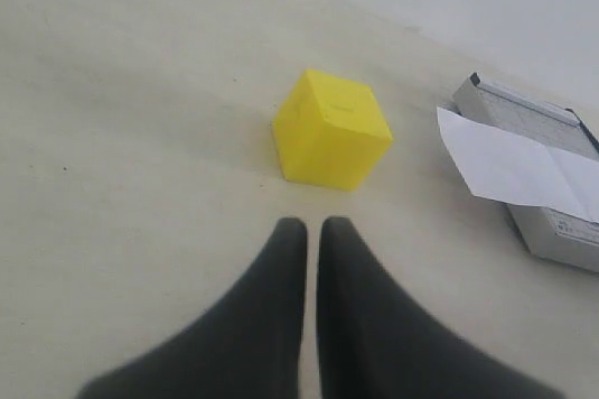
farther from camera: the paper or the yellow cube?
The paper is the more distant one.
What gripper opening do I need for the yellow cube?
I'd estimate 8.8 cm.
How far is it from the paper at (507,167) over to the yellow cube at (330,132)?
They're about 21.8 cm apart.
